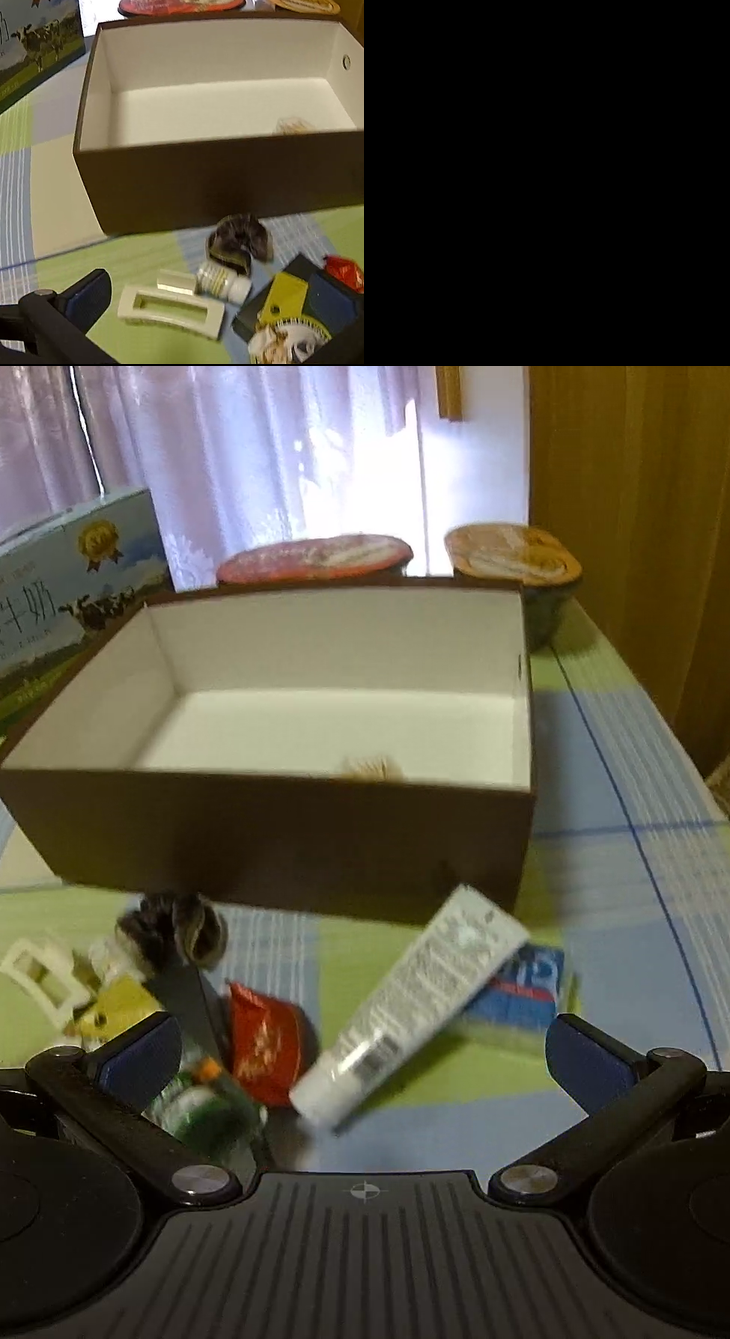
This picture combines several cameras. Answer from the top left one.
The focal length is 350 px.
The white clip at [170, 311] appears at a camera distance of two hundred eighty-three millimetres.
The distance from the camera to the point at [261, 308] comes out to two hundred forty-five millimetres.
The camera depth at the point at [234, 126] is four hundred thirty-seven millimetres.
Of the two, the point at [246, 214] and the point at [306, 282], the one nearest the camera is the point at [306, 282].
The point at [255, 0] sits five hundred seventy-three millimetres from the camera.
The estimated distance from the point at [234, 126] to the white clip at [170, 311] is two hundred fifty millimetres.
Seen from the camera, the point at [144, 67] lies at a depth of four hundred sixty-five millimetres.
